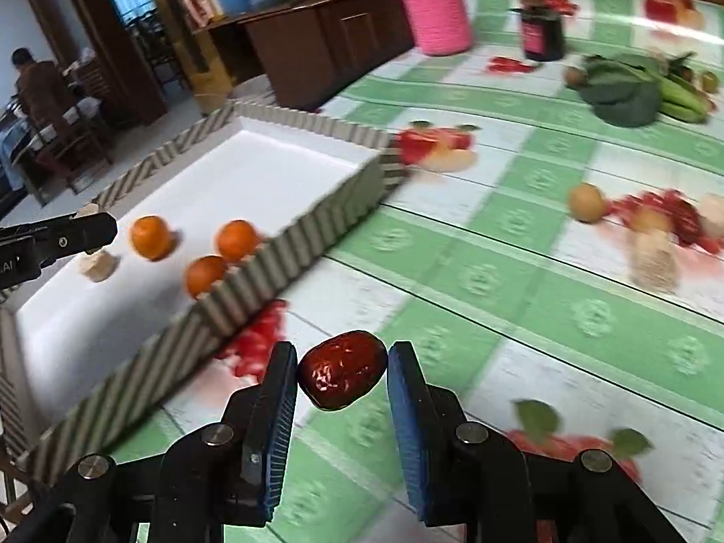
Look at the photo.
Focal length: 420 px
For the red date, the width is 28 mm.
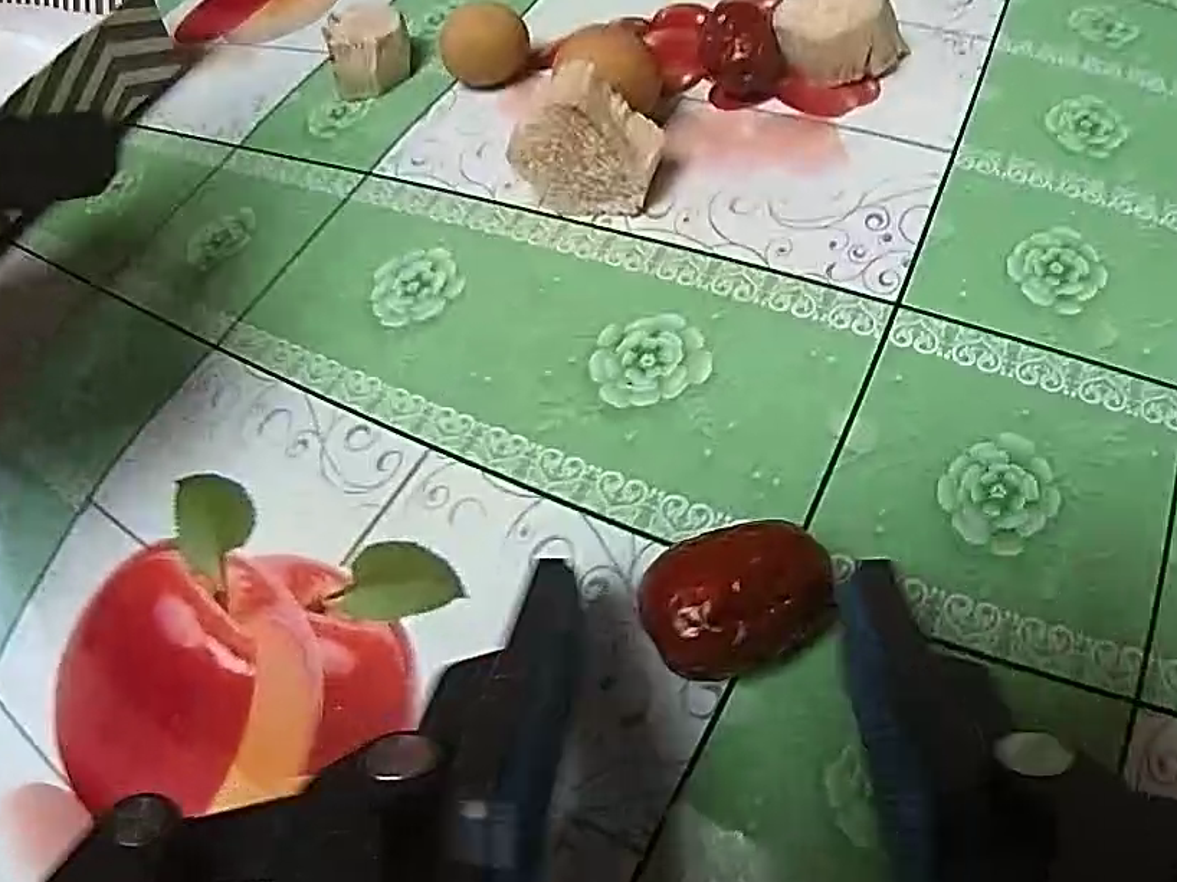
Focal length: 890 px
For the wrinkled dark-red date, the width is 28 mm.
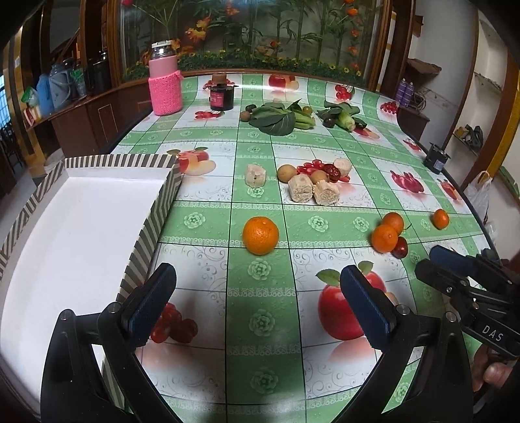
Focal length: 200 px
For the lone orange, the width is 32 mm.
